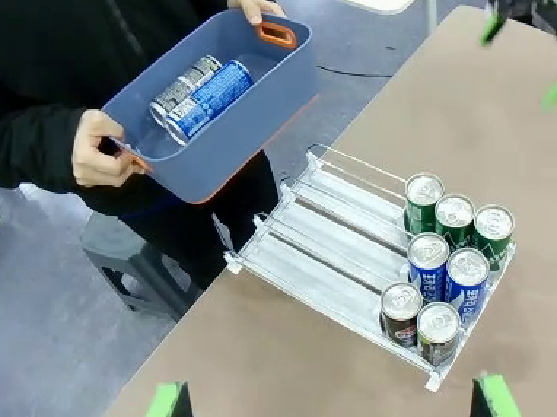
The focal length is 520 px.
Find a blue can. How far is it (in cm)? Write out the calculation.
Location: (468, 269)
Opposite edges: (447, 285), (486, 287)
Apparent size = √((486 − 447)² + (287 − 285)²) = 39 px
Actual size ≈ 4.9 cm
Depth = focal length × actual size / apparent size = 520 × 4.9 / 39 = 65.3 cm
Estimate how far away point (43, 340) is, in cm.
181.7
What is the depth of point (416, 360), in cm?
69.9
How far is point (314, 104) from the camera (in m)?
2.276
